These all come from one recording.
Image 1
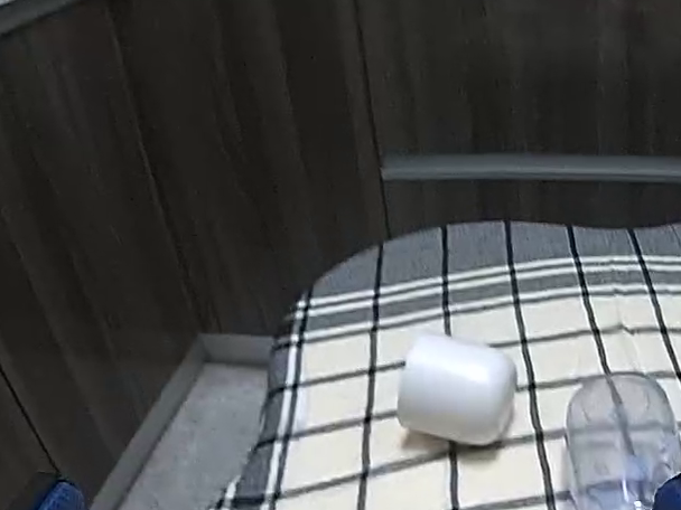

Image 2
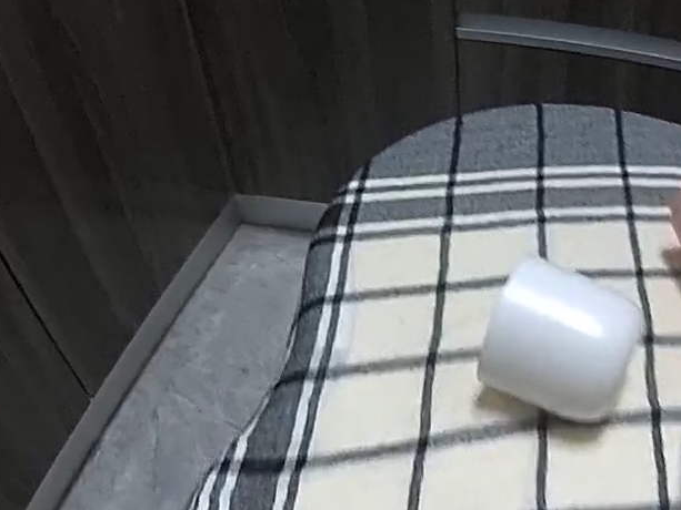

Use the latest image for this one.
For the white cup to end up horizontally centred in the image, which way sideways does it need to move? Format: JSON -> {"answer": "left"}
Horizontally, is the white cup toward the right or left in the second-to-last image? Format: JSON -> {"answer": "right"}
